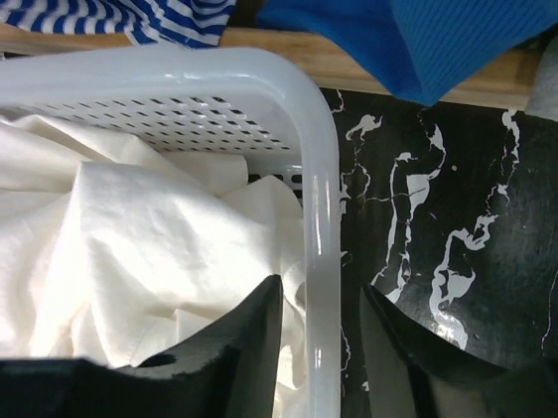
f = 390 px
<question>The gripper tips — how far from the white basket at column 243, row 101?
A: 16.3 cm B: 8.1 cm C: 4.0 cm D: 2.0 cm</question>
<answer>B</answer>
